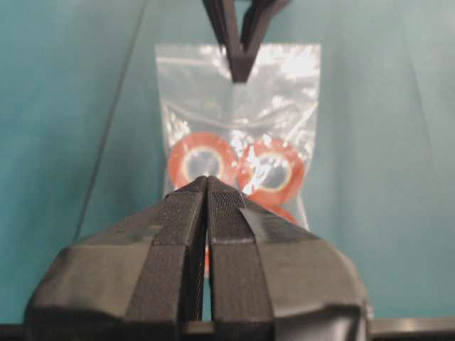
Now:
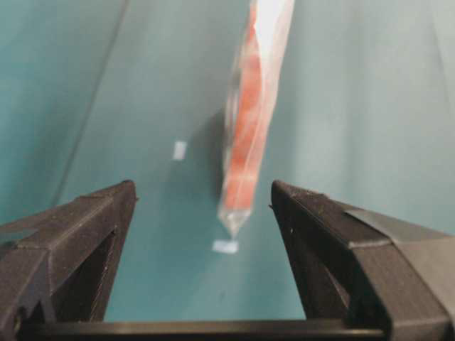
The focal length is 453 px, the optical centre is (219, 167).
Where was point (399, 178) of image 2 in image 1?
[384, 210]
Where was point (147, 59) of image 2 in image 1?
[149, 113]
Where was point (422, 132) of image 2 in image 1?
[404, 165]
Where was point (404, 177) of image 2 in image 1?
[388, 209]
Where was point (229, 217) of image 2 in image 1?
hidden
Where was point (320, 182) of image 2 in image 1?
[311, 218]
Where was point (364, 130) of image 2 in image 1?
[349, 166]
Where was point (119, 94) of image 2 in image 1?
[126, 147]
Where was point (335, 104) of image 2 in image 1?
[322, 143]
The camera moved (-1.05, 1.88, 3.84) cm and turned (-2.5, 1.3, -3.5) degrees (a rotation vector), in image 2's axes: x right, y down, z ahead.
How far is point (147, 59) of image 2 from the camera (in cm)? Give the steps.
Match in image 1: (149, 113)
Lens distortion: small
Without the rotation = (149, 113) rotated by (2.5, -1.3, 3.5) degrees = (142, 88)
Parallax in y = 88 - 59 = 29 px
Pixels from centre = 88 - 167 = -79 px
Depth = (focal length * move down - pixels from centre * move ahead) / parallax = (453 * 1.88 - (-79) * 3.84) / 29 = (851.64 - (-303.36)) / 29 = 1155 / 29 = 39.8 cm
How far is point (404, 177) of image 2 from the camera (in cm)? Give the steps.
Match in image 1: (388, 209)
Lens distortion: small
Without the rotation = (388, 209) rotated by (2.5, -1.3, 3.5) degrees = (374, 199)
Parallax in x = 374 - 404 = -30 px
Pixels from centre = 374 - 219 = 155 px
Depth = (focal length * move right - pixels from centre * move ahead) / parallax = (453 * (-1.05) - 155 * 3.84) / (-30) = (-475.65 - 595.2) / (-30) = -1070.85 / (-30) = 35.7 cm
